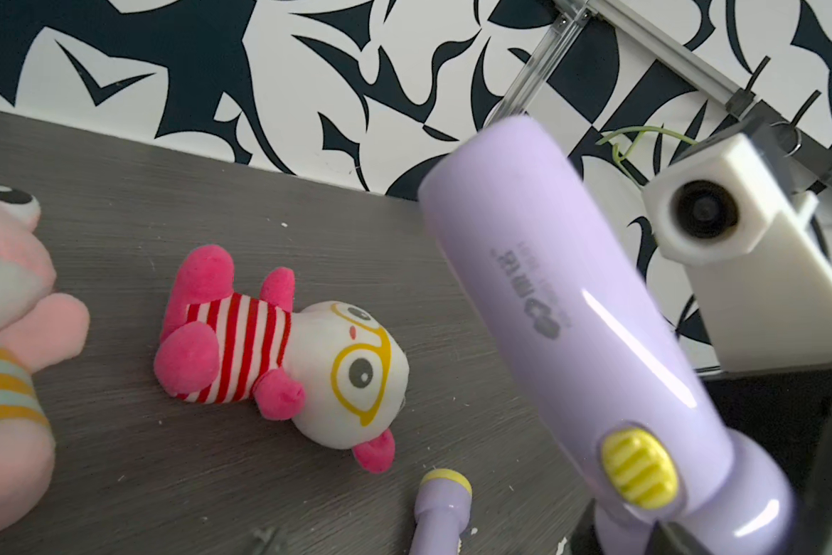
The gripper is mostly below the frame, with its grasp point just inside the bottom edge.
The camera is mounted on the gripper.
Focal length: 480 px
Sideways and up-down adjustment to point the claw at the lilac flashlight seen at (544,270)? Reply in plain English. -> Shift 1.7 cm to the right and 4.6 cm up.
Determine the axial distance between the fingertips and the lilac flashlight seen at (544,270). Reply in plain English. -> Something like 2.6 cm.
